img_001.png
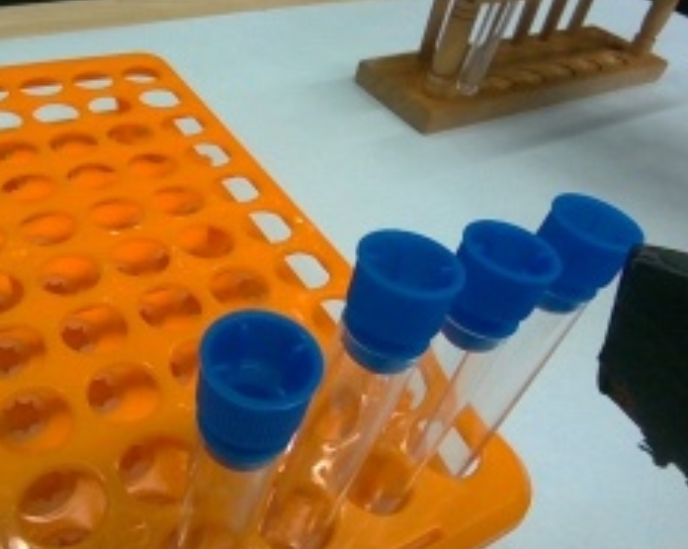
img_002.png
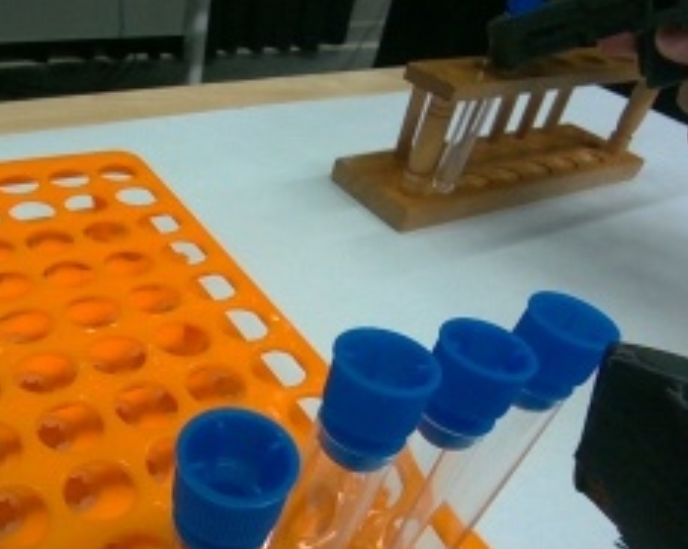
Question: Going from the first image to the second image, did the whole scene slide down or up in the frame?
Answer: down

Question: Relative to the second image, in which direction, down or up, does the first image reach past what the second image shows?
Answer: down

